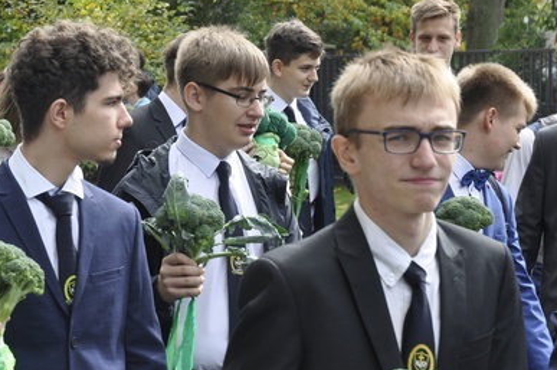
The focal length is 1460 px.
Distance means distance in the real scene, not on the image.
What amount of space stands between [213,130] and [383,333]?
2678 mm

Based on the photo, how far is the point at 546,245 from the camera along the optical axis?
26.1 ft

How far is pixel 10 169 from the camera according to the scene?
15.4 ft

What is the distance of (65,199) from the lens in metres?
4.68

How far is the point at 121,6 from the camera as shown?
71.1 feet

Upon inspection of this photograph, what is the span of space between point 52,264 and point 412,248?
4.67 feet

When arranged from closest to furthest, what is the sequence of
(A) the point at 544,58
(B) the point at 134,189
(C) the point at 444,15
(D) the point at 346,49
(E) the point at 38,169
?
1. (E) the point at 38,169
2. (B) the point at 134,189
3. (C) the point at 444,15
4. (A) the point at 544,58
5. (D) the point at 346,49

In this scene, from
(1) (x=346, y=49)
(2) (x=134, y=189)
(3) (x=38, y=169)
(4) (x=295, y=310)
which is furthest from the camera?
(1) (x=346, y=49)

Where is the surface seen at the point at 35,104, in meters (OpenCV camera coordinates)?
(-0.79, -0.26, 4.76)

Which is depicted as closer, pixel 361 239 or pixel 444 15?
pixel 361 239

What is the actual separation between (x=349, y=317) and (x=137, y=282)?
1.40 metres

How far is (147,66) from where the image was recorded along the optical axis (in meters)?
20.6

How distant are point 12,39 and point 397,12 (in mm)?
12166

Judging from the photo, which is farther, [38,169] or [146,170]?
[146,170]

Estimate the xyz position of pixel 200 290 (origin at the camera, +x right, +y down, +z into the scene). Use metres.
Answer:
(-0.30, 0.40, 5.58)

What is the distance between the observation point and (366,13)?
1259 inches

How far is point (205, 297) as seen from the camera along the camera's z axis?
5.89 meters

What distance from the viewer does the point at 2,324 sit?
4283mm

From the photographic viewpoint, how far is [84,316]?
4497 millimetres

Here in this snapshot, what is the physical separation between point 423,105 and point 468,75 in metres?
3.23

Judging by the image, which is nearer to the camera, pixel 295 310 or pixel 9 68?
pixel 295 310

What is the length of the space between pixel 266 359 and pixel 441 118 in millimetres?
732

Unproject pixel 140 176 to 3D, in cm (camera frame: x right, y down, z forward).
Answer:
(-57, -4, 603)
